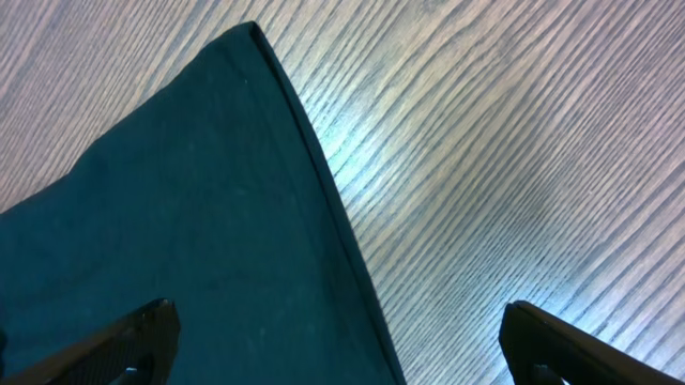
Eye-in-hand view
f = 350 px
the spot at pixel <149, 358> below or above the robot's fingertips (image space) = Below
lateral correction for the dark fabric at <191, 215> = Left
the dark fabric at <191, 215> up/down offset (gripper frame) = Down: 1.5 in
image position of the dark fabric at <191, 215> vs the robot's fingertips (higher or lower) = Higher
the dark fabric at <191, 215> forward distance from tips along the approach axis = 5.0 in
